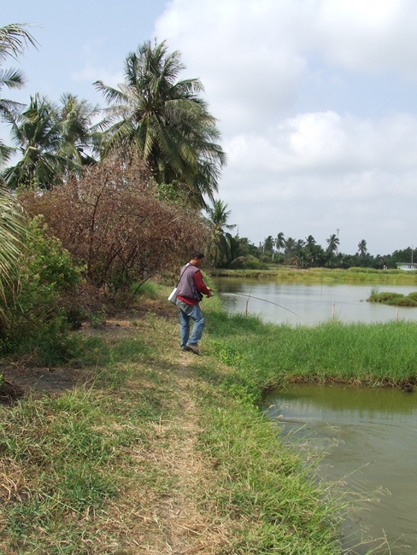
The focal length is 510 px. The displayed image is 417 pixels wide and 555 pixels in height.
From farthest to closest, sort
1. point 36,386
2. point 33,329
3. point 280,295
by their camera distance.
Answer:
point 280,295 → point 33,329 → point 36,386

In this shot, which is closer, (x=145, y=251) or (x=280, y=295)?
(x=145, y=251)

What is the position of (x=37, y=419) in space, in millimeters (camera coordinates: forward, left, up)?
(3797, 1272, -1057)

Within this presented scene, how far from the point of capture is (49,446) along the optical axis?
353 cm

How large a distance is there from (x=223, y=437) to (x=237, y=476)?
0.65m

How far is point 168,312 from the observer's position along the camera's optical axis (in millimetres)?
11922

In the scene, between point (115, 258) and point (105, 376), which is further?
point (115, 258)

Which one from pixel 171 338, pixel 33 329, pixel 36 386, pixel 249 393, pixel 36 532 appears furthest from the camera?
pixel 171 338

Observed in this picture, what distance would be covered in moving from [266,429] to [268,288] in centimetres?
3397

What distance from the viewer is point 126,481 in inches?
133

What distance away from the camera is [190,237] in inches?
448

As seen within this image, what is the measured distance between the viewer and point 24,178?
73.9ft

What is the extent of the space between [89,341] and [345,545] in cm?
401

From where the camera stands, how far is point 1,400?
4.02 meters

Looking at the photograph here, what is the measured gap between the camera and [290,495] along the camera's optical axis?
12.1ft

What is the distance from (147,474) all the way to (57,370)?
219 cm

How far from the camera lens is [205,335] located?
10.1 meters

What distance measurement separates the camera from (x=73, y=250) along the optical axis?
1023 cm

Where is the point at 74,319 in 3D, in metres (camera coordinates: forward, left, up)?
(8.55, 2.24, -0.71)

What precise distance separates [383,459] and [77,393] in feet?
11.7

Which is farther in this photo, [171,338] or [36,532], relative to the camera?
[171,338]

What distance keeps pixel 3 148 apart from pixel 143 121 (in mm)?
5531

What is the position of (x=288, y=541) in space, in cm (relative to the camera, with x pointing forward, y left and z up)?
(317, -50, -164)
